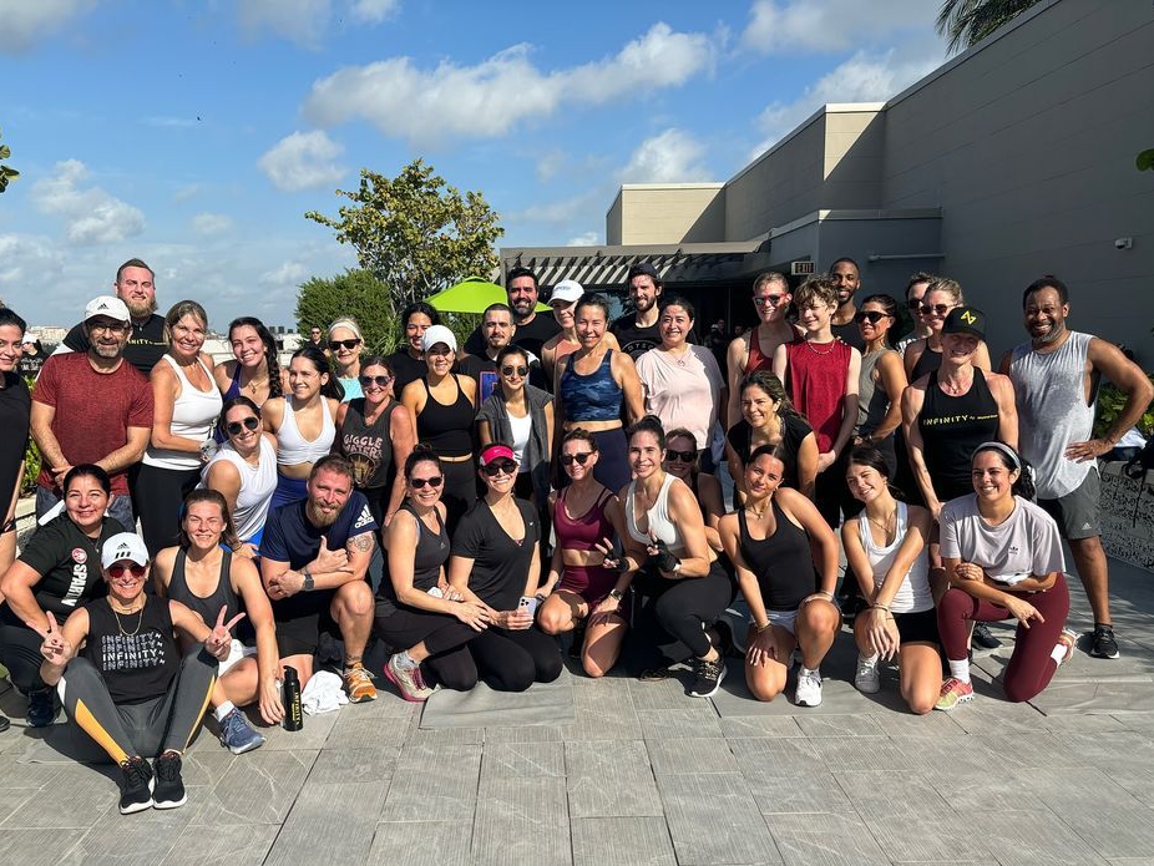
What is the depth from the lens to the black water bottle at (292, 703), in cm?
410.9
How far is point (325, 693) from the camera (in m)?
4.359
